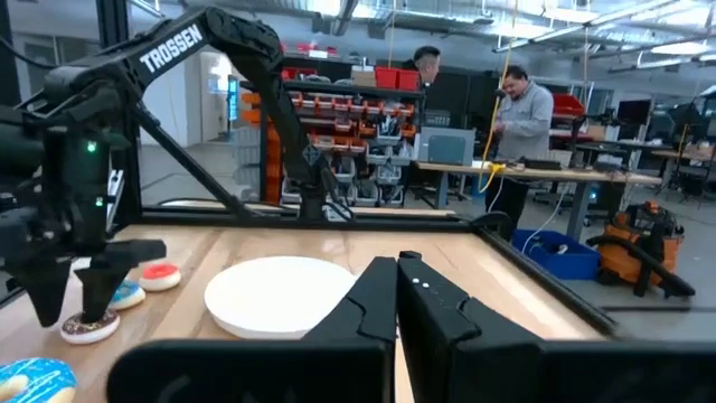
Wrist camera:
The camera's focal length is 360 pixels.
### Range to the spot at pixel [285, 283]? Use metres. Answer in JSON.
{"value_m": 0.499}

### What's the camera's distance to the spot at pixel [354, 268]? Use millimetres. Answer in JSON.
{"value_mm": 580}

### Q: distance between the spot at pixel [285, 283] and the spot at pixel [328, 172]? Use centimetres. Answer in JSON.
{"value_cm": 30.1}

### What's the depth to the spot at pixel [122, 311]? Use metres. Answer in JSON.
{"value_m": 0.414}

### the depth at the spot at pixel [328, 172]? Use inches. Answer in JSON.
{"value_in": 29.2}

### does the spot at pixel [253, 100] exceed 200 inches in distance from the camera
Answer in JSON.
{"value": false}

